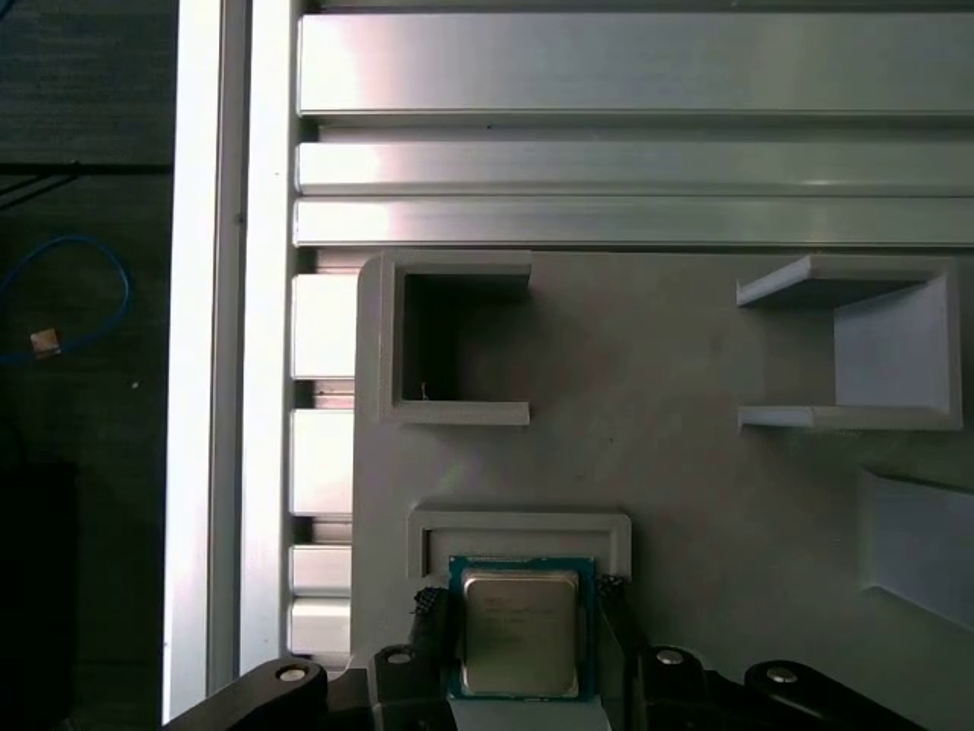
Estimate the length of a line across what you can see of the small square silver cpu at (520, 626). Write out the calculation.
True size: about 3.2 cm
Opposite edges: (519, 695), (521, 571)
Size in the image = sqrt((521 - 519)^2 + (695 - 571)^2) = 124 px
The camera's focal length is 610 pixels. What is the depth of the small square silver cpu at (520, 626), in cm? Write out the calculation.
Depth = focal length * true size / size in the image = 610 * 3.2 / 124 = 15.7 cm
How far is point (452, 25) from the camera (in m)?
0.18
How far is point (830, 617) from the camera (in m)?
0.17
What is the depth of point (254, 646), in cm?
17.7
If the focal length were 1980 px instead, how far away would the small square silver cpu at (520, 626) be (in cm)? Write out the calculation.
Depth = focal length * true size / size in the image = 1980 * 3.2 / 124 = 51.1 cm
